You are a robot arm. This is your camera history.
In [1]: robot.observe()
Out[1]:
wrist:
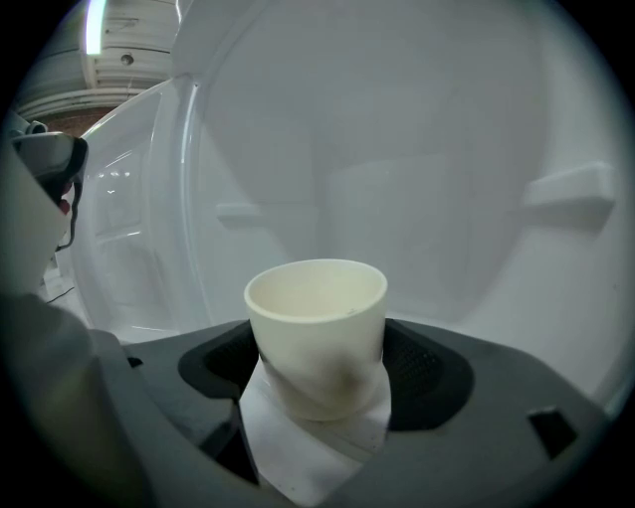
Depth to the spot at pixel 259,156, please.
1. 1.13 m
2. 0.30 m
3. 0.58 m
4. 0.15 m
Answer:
4. 0.15 m
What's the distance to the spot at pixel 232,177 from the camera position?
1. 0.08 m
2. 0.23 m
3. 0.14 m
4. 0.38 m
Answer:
3. 0.14 m
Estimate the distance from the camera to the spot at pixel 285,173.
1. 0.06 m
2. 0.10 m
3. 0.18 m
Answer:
3. 0.18 m
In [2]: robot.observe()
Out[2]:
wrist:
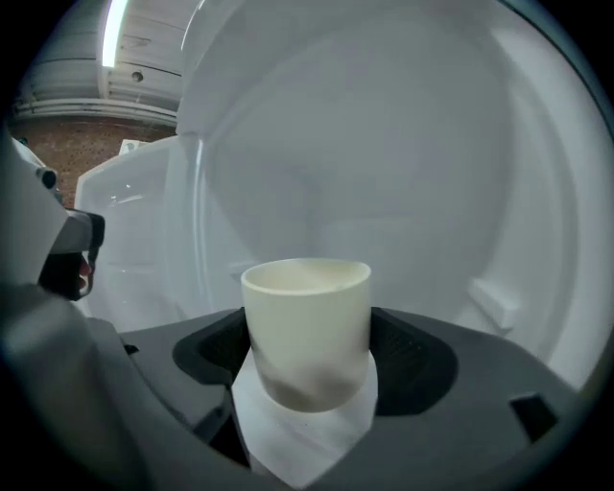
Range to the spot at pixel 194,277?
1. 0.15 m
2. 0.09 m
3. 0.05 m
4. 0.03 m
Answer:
1. 0.15 m
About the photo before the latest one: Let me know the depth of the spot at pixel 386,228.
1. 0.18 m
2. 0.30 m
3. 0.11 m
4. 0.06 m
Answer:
1. 0.18 m
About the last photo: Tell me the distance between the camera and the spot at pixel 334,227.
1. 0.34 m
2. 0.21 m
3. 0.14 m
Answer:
2. 0.21 m
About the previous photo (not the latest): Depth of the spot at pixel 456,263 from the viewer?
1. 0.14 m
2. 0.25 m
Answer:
1. 0.14 m
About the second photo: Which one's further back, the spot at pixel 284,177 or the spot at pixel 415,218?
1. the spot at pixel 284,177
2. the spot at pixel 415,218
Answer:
1. the spot at pixel 284,177
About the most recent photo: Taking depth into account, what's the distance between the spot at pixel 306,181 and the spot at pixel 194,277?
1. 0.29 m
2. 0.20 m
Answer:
2. 0.20 m
